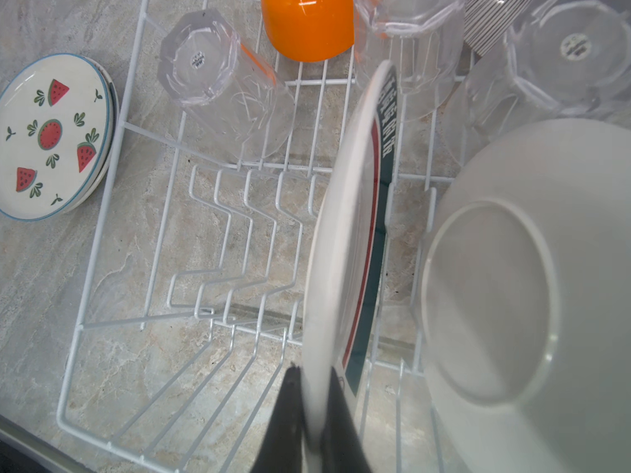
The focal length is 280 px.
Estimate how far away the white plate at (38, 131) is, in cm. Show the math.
Real size ≈ 20.4 cm
Edges: (29, 220), (64, 53)
Size in pixels = √((64 - 29)² + (220 - 53)²) = 171 px
Depth = focal length × real size / size in pixels = 280 × 20.4 / 171 = 33.4 cm
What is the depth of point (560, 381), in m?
0.104
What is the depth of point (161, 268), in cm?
32.1
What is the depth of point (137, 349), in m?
0.317
